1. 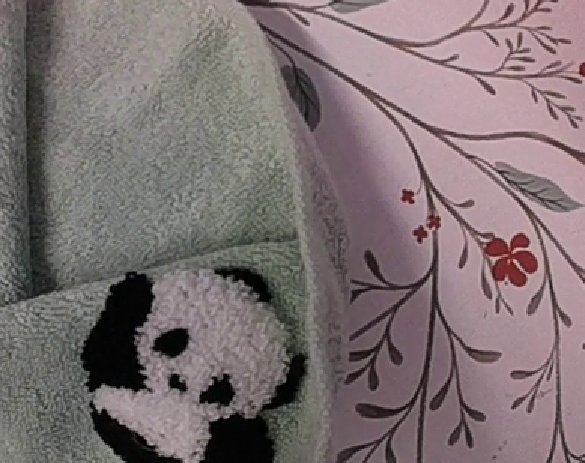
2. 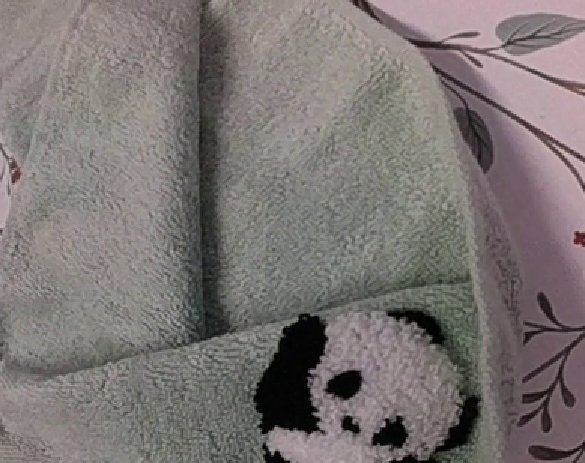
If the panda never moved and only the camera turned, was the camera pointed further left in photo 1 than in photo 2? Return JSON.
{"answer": "no"}
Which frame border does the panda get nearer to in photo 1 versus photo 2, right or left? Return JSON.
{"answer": "left"}
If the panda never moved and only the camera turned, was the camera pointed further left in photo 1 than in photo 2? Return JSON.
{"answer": "no"}
